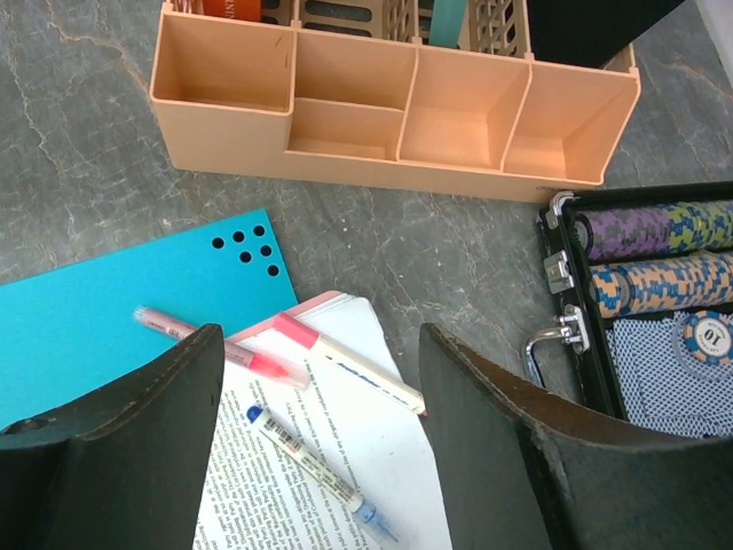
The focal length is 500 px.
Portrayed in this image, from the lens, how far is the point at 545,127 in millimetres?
421

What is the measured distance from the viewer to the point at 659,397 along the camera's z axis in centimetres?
37.4

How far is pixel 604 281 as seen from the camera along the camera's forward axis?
365mm

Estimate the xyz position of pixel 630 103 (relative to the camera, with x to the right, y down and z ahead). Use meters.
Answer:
(0.187, -0.122, 0.366)

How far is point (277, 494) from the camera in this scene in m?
0.310

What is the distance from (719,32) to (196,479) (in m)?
0.636

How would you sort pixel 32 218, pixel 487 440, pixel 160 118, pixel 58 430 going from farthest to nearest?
pixel 32 218, pixel 160 118, pixel 487 440, pixel 58 430

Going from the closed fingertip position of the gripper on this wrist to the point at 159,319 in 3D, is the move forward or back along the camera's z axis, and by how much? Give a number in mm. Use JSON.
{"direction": "forward", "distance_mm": 156}

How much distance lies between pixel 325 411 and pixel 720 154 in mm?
437

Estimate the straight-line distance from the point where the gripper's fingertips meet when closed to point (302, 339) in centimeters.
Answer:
18.1

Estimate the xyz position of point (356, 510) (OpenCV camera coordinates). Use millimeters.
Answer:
(-7, 149, 313)

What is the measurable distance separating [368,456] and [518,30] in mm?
317

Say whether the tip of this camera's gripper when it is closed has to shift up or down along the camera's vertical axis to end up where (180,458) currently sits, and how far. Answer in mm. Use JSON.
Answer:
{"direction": "down", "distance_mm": 21}

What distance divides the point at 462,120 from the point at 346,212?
0.117m

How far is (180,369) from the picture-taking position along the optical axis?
0.333 ft

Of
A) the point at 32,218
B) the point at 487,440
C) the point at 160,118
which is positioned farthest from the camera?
the point at 32,218

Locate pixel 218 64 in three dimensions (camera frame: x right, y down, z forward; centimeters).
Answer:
(-10.4, -14.7, 33.8)

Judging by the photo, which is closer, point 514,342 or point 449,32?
point 449,32

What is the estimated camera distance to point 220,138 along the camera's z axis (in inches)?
12.47

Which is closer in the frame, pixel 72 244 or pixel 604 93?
pixel 72 244

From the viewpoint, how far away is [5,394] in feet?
0.925

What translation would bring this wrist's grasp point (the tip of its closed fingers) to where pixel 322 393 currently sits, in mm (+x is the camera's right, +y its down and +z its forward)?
(-16, 62, 181)

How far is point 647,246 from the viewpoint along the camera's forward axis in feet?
1.271

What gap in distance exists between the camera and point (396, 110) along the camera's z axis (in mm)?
343

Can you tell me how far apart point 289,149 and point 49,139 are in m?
0.176

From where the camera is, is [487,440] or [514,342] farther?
[514,342]

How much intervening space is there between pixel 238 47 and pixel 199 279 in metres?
0.156
